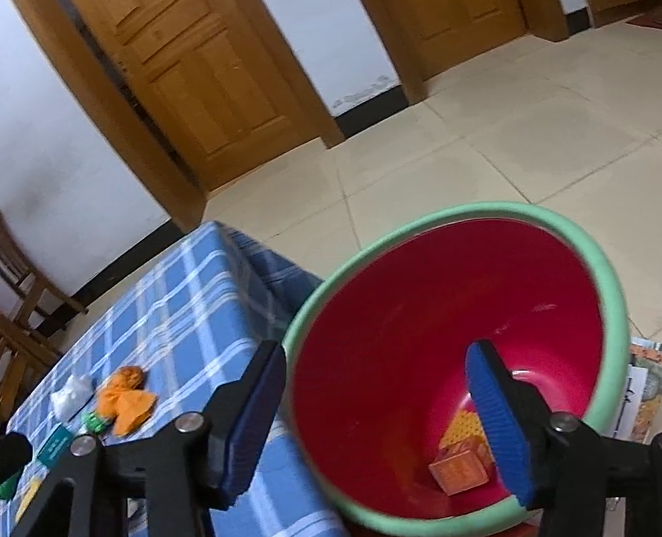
the spot at pixel <595, 310> or the spot at pixel <459, 472> nearer camera	the spot at pixel <595, 310>
range the spot at pixel <118, 240> to the spot at pixel <318, 117>	51in
the spot at pixel <179, 260> depth value	18in
closer to camera (the spot at pixel <630, 95> vs the spot at pixel <118, 240>)	the spot at pixel <630, 95>
the spot at pixel <318, 117> or the spot at pixel <466, 172> nearer camera	the spot at pixel <466, 172>
spatial distance the spot at pixel <630, 95> to the spot at pixel <595, 310>	54in
